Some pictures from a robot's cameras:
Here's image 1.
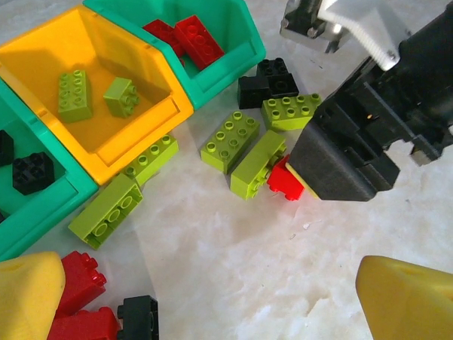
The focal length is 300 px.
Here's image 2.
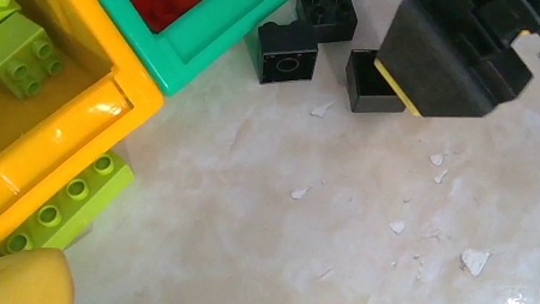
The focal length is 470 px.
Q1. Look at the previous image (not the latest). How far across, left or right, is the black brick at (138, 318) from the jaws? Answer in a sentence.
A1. The left/right displacement of the black brick at (138, 318) relative to the tool tip is 4.9 centimeters left.

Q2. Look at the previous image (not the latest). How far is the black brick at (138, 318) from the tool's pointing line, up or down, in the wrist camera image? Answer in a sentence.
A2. Viewed through the wrist-mounted camera, the black brick at (138, 318) is displaced vertically from the gripper's boresight by 11.5 centimeters down.

